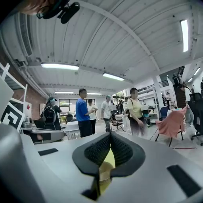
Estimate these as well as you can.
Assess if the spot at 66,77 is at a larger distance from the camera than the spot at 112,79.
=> no
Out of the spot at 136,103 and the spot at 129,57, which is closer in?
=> spot at 136,103
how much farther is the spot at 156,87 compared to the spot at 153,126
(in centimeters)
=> 38
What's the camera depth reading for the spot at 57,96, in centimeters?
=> 481
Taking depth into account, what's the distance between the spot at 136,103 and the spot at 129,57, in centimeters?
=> 195
